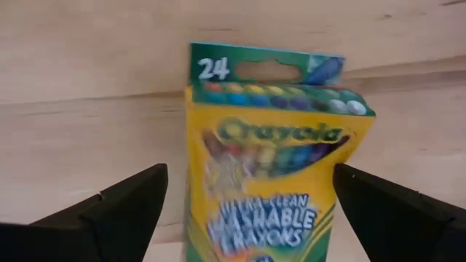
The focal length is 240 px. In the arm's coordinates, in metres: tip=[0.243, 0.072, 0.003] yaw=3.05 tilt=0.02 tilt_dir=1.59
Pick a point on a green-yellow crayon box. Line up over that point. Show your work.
Green-yellow crayon box: at (273, 175)
Where the gripper would land: (254, 172)
Error right in the image ≈ 0.009 m
Error up in the image ≈ 0.000 m
Image right, in the arm's axes = (cos(yaw), sin(yaw)) = (cos(3.05), sin(3.05)) = (-0.996, 0.091)
Image up, in the arm's axes = (-sin(yaw), cos(yaw)) = (-0.091, -0.996)
Move = error right × image right + error up × image up = 0.009 × (-0.996, 0.091) + 0.000 × (-0.091, -0.996) = (-0.009, 0.001) m
Target = tip + move = (0.243, 0.072) + (-0.009, 0.001) = (0.234, 0.073) m
Distance to move = √((-0.009)² + 0.001²) = 0.009 m
Already lined up (within 0.02 m)? 0.009 < 0.02, so yes
